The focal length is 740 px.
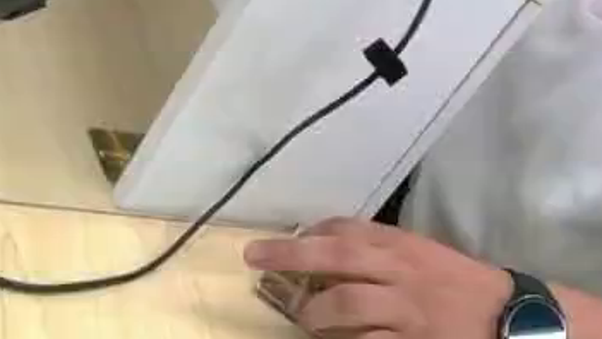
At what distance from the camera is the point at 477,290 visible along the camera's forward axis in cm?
45.9

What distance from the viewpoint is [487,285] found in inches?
18.23

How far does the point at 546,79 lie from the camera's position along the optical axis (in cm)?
63.3

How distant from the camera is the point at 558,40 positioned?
0.627m
